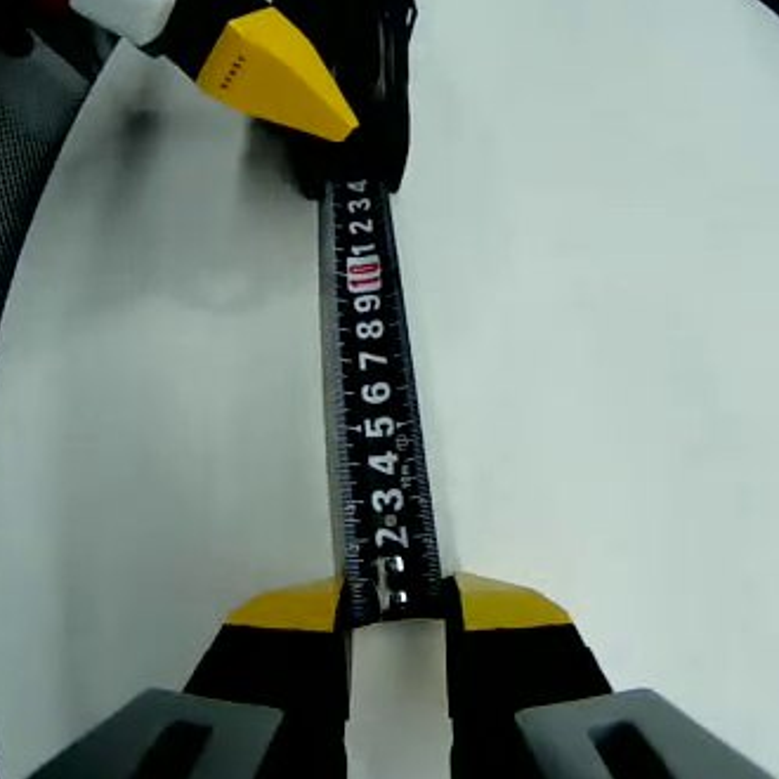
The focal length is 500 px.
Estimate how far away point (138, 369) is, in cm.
15.7
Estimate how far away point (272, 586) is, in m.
0.126
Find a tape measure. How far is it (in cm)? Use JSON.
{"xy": [388, 532], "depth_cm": 11.9}
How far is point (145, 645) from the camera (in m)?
0.117
